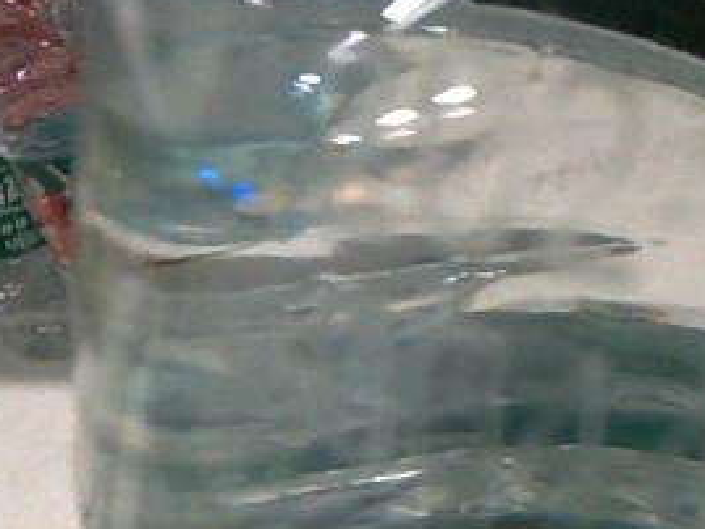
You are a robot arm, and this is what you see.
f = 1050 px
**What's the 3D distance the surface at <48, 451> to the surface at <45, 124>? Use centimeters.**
14.2 cm

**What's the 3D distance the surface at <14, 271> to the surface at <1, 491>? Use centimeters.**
9.8 cm

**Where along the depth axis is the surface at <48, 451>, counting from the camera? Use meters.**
0.467 m

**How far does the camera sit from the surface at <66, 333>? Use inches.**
20.1 in

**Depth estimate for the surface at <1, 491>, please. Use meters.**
0.455 m

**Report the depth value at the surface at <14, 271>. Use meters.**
0.489 m

